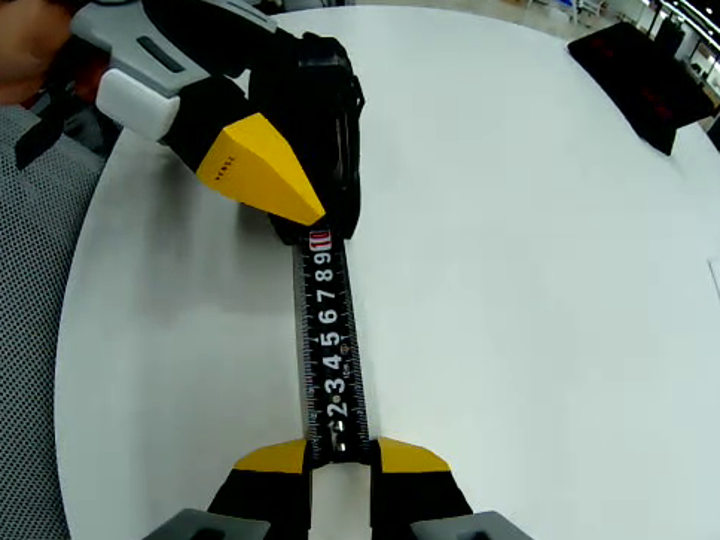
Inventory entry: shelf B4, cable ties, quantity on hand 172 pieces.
### Is the distance from the camera to the spot at pixel (463,356) greater than the distance to the case near (319,115)? Write 1 for yes and 0 for no.
1

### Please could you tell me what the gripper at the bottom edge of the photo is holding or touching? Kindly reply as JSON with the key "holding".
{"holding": "the free end of a black tape measure's numbered blade"}

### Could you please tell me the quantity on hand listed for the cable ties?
The quantity on hand listed for the cable ties is 172 pieces.

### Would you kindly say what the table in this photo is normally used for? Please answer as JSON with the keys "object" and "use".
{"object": "table", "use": "supporting items or providing a surface to work on"}

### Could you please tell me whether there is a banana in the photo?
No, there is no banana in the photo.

